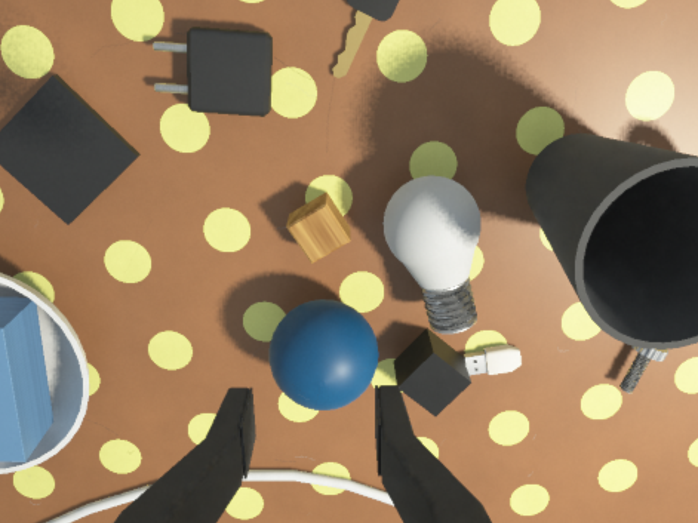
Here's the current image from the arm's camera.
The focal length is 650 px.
Query: How far is the block at pixel x=319, y=227 from me, looking through this camera?
Result: About 318mm
Query: If I drew a straight line from the block at pixel x=319, y=227 to the cube at pixel x=431, y=372, how long would it be?
Result: About 99mm
Query: If I drew a straight line from the cup at pixel x=654, y=237 to the key at pixel x=369, y=5, how long would it be?
Result: About 172mm
